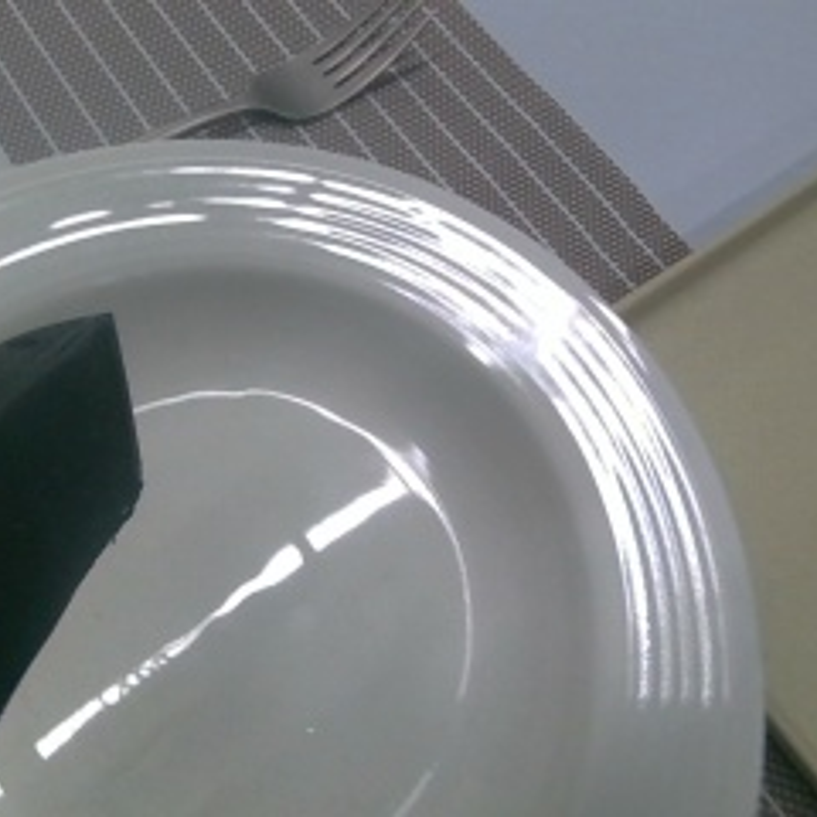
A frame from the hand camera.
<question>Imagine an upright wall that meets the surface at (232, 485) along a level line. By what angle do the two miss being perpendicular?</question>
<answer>about 4°</answer>
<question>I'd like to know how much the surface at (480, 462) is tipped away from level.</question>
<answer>about 43°</answer>
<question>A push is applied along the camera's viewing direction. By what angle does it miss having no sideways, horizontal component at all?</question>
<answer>about 23°</answer>
